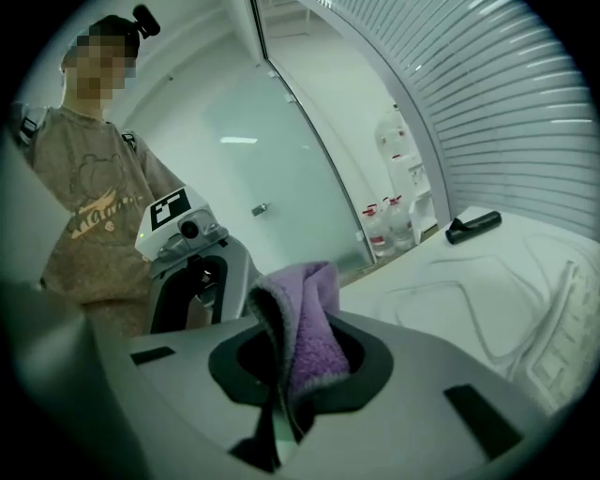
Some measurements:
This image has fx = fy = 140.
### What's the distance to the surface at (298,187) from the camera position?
123.1 centimetres.

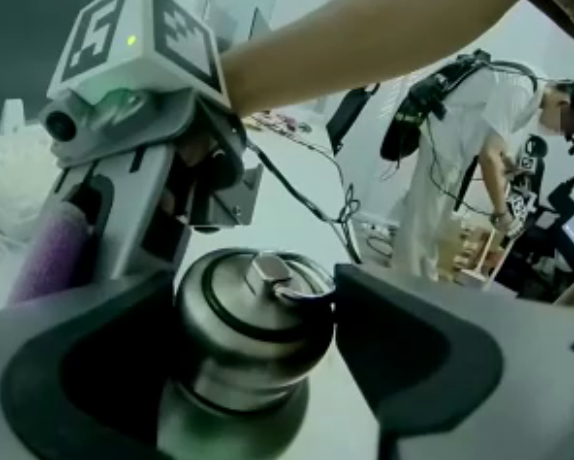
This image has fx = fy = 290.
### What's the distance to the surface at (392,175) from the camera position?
237.0 centimetres.

